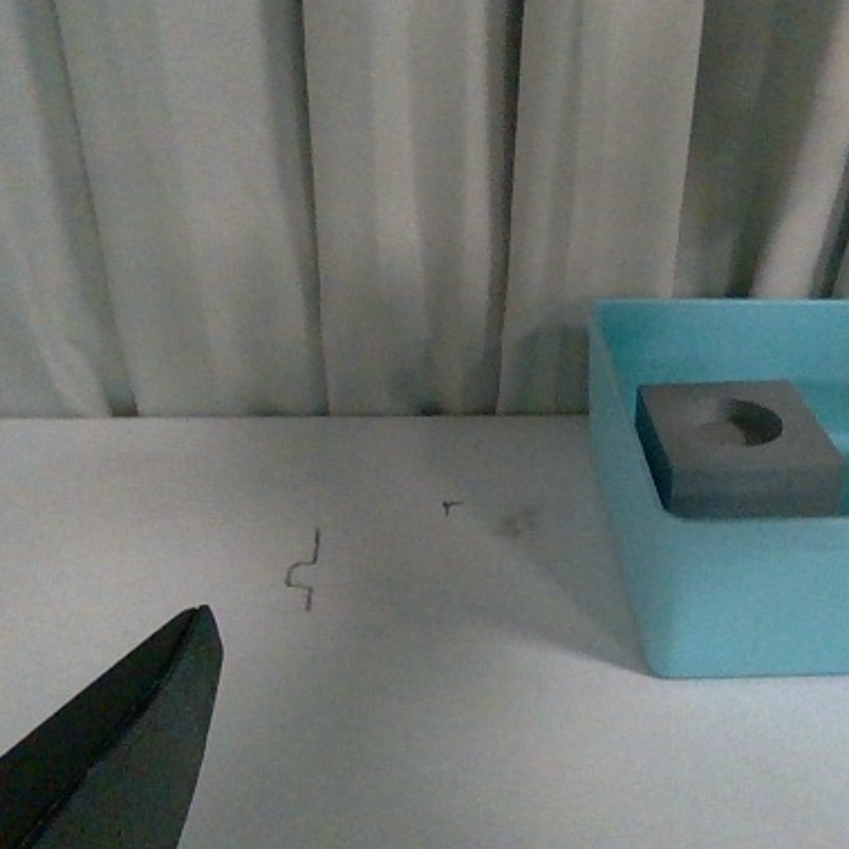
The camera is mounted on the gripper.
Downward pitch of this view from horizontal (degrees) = 32
